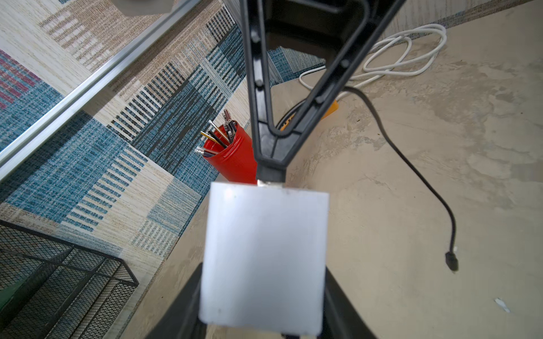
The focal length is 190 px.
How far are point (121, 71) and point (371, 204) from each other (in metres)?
0.59

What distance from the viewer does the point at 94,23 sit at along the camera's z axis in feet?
1.43

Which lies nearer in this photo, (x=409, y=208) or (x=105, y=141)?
(x=409, y=208)

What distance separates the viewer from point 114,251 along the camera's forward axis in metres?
0.47

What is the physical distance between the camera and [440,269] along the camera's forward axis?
0.22 m

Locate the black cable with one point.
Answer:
(411, 167)

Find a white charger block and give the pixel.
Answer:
(264, 252)

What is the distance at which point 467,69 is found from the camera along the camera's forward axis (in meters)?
0.34

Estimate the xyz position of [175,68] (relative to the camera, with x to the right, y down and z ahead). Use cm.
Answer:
(-26.3, -26.9, 57.2)

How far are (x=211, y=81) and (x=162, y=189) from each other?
0.37 metres

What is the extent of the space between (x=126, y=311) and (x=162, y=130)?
0.45 meters

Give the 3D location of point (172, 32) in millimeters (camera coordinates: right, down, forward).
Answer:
(-266, -365, 559)

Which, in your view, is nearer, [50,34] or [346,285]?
[346,285]

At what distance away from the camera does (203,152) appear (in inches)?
15.85

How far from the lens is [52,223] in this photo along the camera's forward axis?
400 mm

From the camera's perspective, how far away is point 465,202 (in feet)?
0.79

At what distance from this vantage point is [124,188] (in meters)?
0.49

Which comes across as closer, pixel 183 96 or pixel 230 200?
pixel 230 200

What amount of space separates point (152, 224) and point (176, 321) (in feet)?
1.84
